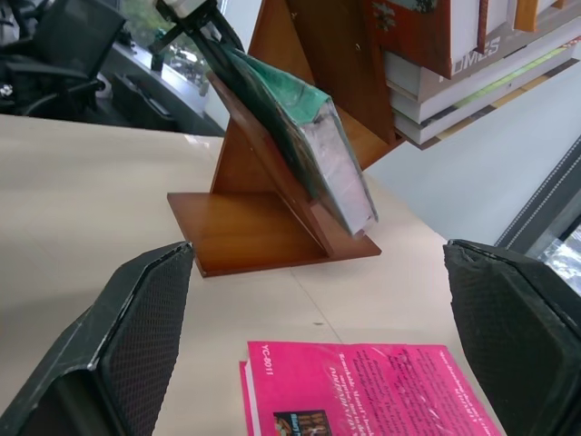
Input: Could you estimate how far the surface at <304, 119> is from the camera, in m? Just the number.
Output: 0.252
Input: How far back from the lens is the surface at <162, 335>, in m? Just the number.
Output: 0.079
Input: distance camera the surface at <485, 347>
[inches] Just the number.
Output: 3.1
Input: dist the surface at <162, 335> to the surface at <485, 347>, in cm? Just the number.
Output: 7.2
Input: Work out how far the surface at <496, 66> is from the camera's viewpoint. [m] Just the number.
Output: 0.342
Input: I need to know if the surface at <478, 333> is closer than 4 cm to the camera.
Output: Nope
